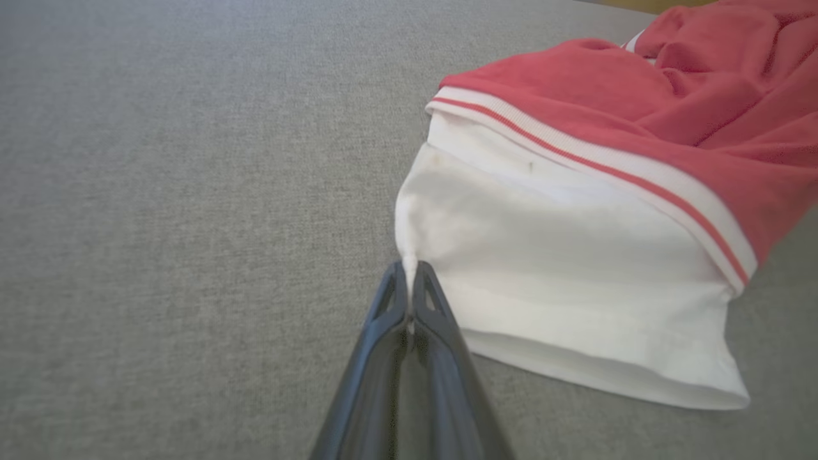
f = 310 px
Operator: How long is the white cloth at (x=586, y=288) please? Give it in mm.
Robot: ~135 millimetres
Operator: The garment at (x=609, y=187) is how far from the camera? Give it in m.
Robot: ~0.120 metres
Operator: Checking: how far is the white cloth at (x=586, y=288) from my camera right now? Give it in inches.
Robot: ~4.5 inches
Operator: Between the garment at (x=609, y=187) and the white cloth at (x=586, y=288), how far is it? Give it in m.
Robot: ~0.041 metres
